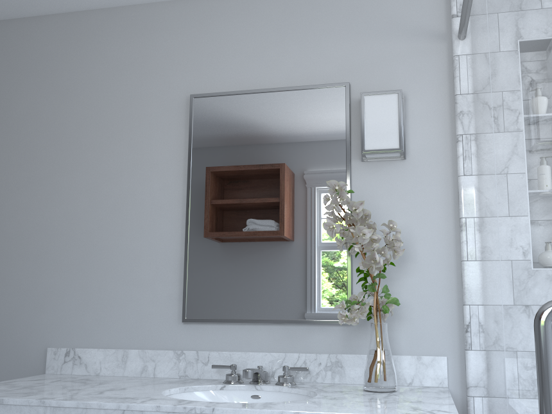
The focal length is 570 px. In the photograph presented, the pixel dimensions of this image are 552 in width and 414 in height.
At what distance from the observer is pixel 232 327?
7.54 feet

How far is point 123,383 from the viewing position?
214 cm

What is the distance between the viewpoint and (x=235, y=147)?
2.41 meters

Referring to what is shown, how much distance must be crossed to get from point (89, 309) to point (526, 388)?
71.2 inches

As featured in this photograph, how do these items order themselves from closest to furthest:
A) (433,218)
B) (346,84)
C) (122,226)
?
1. (433,218)
2. (346,84)
3. (122,226)

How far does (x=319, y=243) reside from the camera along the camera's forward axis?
2.25 metres

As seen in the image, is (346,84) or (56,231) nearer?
(346,84)

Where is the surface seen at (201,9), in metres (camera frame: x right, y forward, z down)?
(-0.33, 2.59, -0.89)

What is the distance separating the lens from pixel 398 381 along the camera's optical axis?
2.09m

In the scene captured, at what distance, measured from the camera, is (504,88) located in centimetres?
296

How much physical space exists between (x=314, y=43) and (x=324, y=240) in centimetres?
85

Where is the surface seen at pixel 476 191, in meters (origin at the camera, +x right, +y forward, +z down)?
(1.12, 3.14, -0.09)

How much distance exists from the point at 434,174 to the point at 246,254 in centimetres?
81

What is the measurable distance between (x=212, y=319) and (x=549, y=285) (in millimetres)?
1398

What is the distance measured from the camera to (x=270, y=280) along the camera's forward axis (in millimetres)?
2268

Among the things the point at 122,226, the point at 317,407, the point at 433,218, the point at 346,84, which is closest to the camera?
the point at 317,407

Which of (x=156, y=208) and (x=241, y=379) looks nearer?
(x=241, y=379)

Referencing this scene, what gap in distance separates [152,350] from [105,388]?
35 cm

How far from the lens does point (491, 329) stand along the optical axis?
2.61m

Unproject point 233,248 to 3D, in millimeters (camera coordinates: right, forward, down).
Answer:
(-171, 2330, 168)

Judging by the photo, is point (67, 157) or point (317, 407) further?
point (67, 157)

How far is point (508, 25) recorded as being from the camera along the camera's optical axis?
305cm

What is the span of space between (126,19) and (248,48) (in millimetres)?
624
